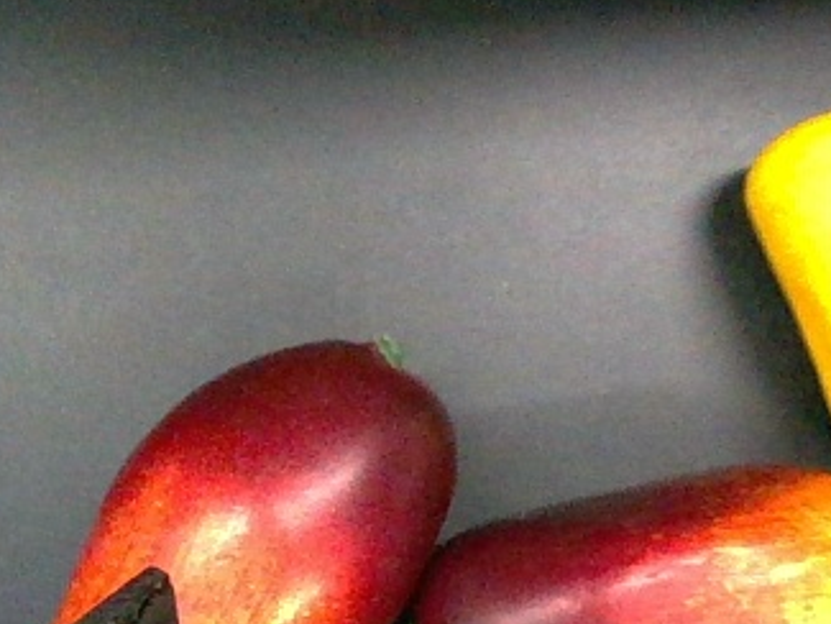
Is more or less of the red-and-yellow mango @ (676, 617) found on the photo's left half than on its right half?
less
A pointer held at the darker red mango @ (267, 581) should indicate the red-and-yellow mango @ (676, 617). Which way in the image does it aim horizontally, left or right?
right
